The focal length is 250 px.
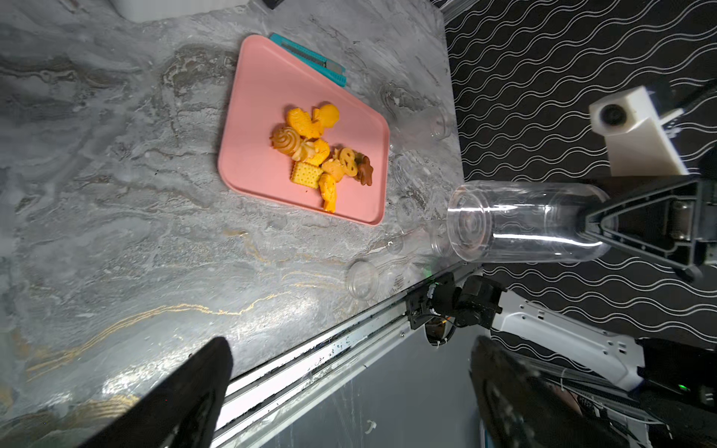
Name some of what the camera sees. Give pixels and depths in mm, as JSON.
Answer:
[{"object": "cookies", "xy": [318, 155], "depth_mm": 396}, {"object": "pink tray", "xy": [264, 98], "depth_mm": 363}]

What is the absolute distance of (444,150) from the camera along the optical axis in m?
0.71

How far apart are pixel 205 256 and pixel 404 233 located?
0.39 meters

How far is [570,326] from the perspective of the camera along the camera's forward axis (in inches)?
16.30

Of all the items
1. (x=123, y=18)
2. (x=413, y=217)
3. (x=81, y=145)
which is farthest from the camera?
(x=413, y=217)

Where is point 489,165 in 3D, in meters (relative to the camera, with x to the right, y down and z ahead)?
(0.416, -0.132, 0.761)

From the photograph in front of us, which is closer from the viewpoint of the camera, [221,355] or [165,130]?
[221,355]

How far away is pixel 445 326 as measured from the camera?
1.915 ft

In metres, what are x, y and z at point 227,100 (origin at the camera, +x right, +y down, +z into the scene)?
(-0.165, -0.138, 0.331)

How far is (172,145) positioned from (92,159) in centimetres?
6.8

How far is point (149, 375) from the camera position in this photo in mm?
259

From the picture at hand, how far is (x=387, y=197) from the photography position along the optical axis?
527 mm

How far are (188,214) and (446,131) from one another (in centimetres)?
66.3

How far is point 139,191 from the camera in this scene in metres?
0.27

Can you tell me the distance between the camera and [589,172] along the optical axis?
59.5 cm

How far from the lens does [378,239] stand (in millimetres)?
497

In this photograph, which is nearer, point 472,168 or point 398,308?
point 398,308

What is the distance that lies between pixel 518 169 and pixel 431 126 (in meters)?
0.28
